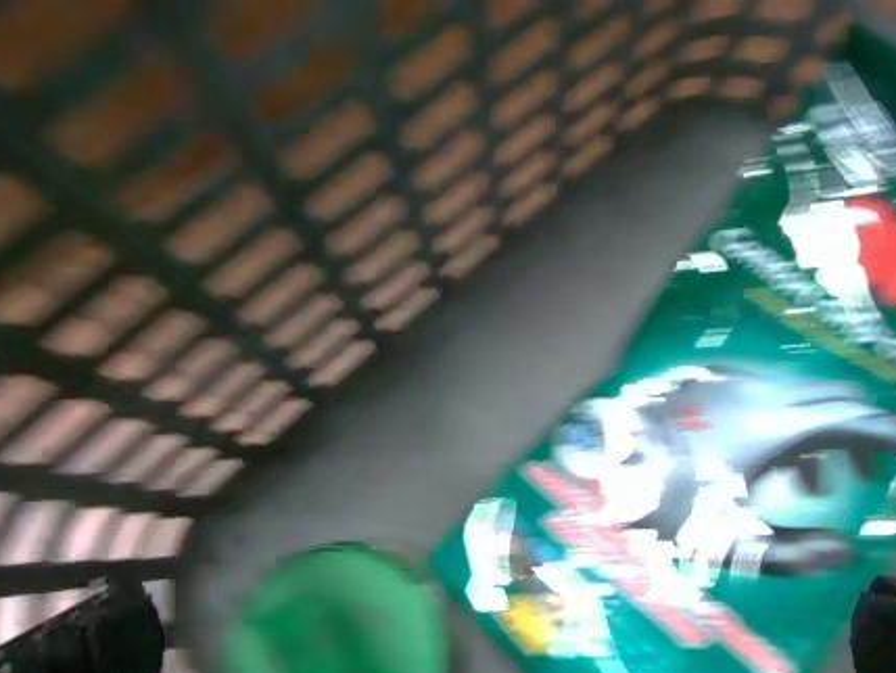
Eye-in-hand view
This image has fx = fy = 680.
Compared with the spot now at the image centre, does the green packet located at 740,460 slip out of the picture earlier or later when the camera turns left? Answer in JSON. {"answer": "earlier"}
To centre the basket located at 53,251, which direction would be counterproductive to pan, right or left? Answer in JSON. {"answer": "right"}
